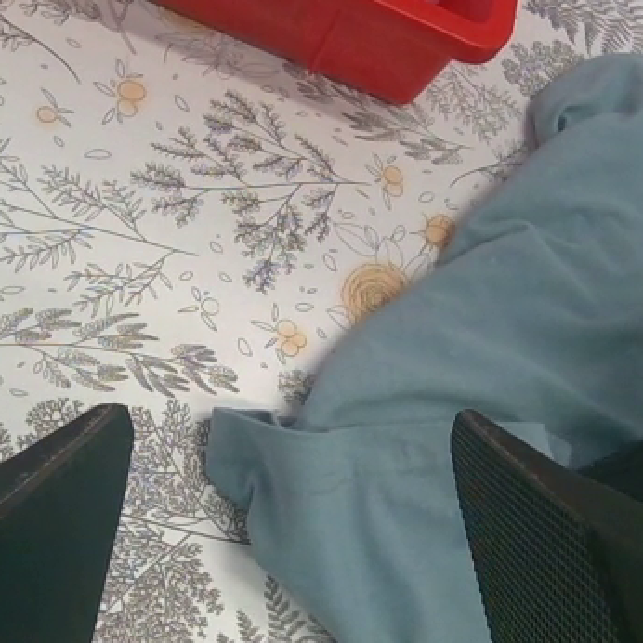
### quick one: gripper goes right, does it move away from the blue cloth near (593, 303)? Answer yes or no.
No

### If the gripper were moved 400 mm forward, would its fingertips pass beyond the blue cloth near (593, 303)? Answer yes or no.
Yes

